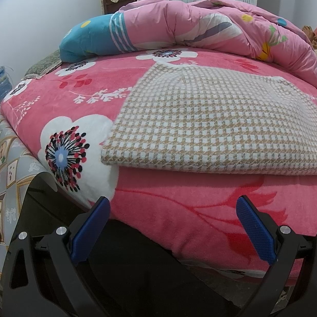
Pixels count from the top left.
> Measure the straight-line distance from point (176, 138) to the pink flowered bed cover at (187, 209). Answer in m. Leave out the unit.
0.096
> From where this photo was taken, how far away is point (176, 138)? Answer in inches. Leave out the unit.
8.3
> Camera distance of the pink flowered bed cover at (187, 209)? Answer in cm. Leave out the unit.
19.7
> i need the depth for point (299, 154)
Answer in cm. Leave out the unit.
16.7
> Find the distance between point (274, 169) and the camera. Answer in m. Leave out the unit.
0.179
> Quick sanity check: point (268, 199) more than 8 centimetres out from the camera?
Yes
